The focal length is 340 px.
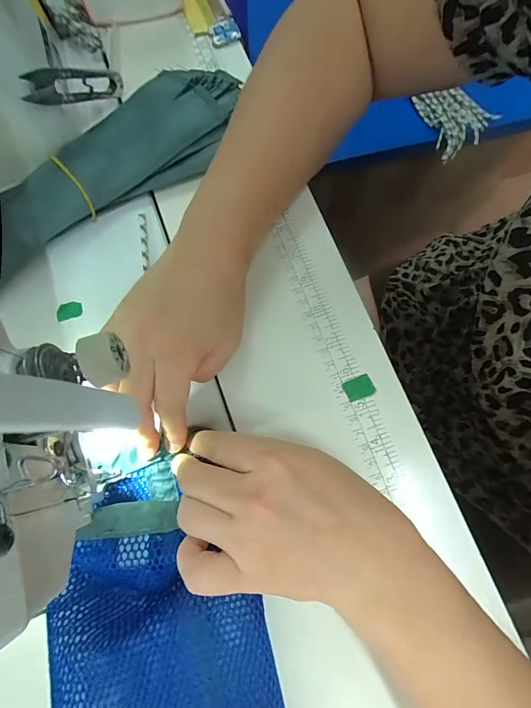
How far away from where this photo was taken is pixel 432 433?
0.456 metres

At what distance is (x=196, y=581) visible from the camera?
16.2 centimetres

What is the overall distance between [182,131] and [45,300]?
175 mm

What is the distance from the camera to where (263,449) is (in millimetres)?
178

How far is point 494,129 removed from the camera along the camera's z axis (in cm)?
48.6

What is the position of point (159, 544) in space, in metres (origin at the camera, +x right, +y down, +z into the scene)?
(-0.060, 0.108, 0.195)

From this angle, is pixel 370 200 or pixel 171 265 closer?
pixel 171 265

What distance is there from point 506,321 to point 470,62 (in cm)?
16.9

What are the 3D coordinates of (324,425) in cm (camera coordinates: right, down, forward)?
(4.0, 4.9, 23.4)

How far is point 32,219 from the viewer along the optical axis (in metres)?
0.264

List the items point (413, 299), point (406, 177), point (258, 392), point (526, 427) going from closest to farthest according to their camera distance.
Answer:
point (258, 392) < point (526, 427) < point (413, 299) < point (406, 177)

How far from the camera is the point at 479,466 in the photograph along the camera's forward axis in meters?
0.377

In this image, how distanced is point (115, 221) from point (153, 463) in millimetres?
194

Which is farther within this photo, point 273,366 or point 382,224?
point 382,224

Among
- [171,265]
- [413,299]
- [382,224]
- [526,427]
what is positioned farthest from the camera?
[382,224]

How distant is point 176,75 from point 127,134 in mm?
71

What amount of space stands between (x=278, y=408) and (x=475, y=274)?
0.292 m

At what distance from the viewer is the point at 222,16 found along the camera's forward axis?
337mm

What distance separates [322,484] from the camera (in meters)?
0.173

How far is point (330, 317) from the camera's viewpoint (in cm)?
25.1

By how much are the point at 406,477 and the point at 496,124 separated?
0.508 meters

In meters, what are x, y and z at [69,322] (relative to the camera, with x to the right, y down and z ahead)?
(-0.151, -0.024, 0.263)

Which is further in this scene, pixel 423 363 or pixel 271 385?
pixel 423 363
